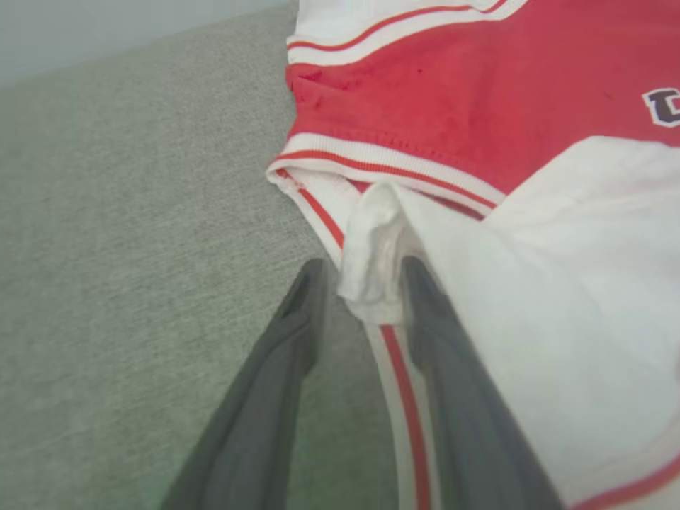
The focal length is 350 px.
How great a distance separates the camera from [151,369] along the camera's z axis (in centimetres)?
11.3

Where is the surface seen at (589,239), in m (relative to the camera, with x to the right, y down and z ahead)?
(0.081, -0.005, 0.103)

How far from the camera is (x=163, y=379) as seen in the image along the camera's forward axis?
110 mm

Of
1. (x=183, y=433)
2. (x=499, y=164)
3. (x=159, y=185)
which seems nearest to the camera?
(x=183, y=433)

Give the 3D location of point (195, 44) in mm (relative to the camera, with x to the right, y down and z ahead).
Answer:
(-91, -133, 219)

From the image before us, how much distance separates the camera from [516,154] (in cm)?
13.0

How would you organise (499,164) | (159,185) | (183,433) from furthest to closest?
(159,185) → (499,164) → (183,433)

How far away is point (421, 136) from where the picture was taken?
0.135 m

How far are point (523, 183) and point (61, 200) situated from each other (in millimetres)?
192

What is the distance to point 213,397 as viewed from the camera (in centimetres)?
10.6

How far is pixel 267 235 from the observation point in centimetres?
13.0

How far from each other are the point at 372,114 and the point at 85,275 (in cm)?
12.6

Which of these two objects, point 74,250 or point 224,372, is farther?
point 74,250

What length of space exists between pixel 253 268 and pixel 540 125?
0.130m

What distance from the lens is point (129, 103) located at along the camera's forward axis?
19.0 centimetres

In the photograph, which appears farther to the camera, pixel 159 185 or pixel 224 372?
pixel 159 185

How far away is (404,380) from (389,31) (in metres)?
0.156

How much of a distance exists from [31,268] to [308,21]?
166mm

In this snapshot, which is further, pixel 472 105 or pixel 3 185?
pixel 3 185

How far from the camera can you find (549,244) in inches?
4.11

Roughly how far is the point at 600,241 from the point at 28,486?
0.186 metres

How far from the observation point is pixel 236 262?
12.6 cm

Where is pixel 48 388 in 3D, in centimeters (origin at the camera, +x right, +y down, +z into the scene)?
(-9.1, 4.2, 11.5)
